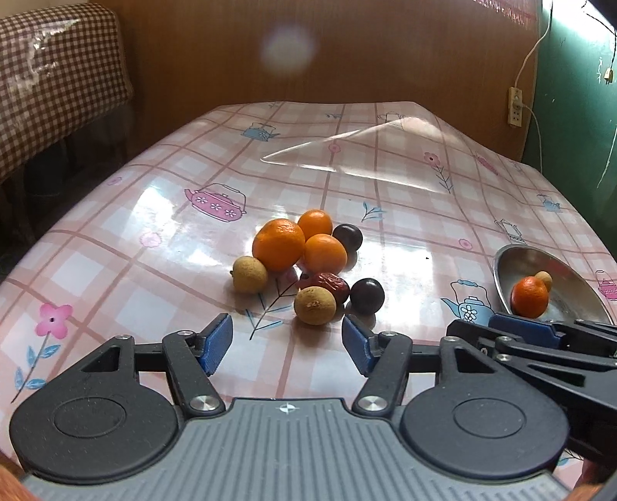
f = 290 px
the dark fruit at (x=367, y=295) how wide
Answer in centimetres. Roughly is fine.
2

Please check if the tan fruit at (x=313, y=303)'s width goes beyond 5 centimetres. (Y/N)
N

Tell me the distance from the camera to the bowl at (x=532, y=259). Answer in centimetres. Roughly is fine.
21

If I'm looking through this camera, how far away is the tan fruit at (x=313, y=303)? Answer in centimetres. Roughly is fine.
16

